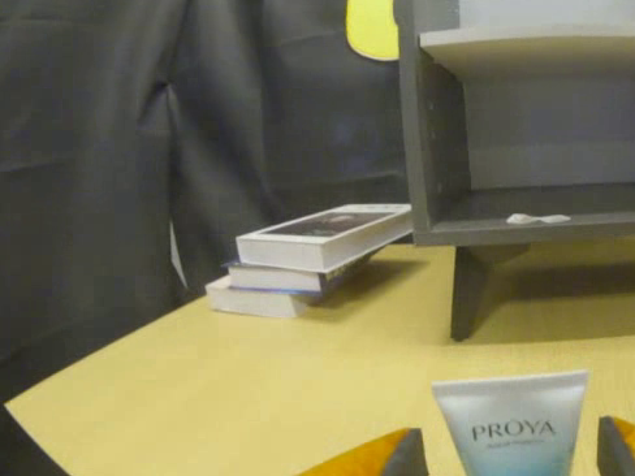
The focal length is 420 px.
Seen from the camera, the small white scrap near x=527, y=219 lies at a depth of 37.2 centimeters.
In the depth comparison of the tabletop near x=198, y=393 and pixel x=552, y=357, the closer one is pixel x=552, y=357.
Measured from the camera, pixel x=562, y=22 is 51.6 centimeters away.
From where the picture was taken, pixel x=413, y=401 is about 35.4 centimeters away.
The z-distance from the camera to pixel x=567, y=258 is 60.4 centimeters.
